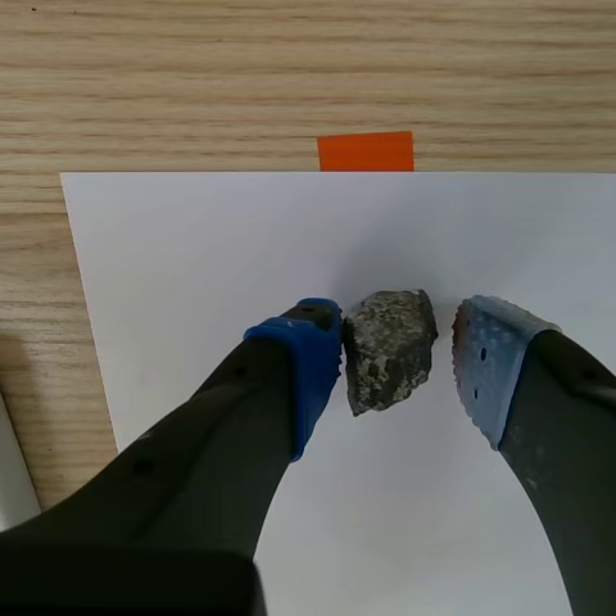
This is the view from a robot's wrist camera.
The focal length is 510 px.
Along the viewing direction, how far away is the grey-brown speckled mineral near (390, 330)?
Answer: 12.3 cm
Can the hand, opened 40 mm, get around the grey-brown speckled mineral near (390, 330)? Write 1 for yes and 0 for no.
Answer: 1
